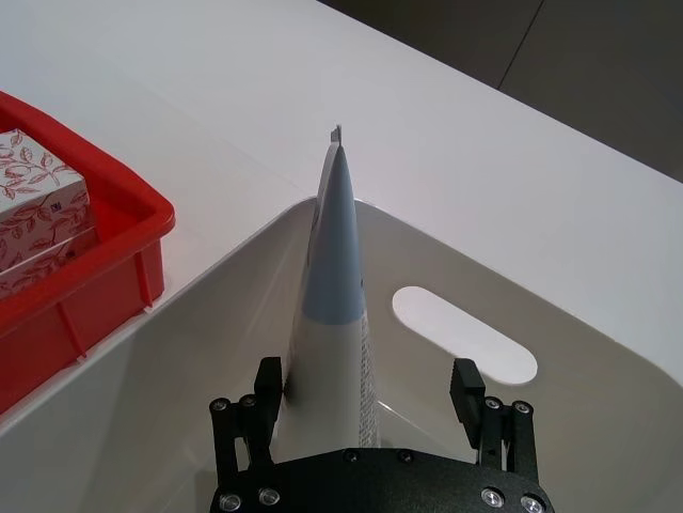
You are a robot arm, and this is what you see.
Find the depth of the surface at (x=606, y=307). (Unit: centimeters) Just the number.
41.5
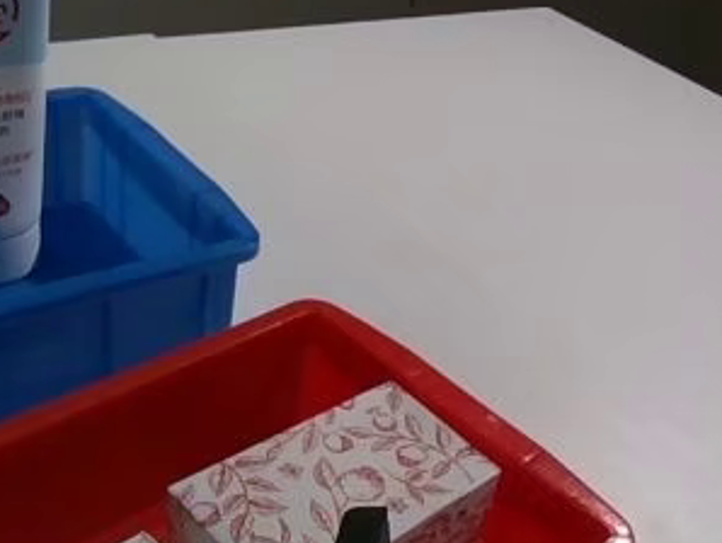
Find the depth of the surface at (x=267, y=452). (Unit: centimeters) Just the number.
33.2
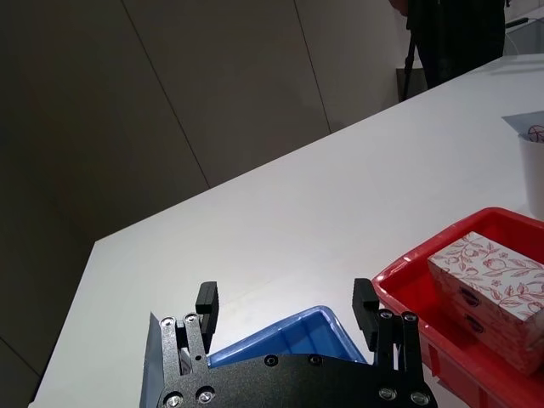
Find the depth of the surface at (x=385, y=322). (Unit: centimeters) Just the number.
15.4
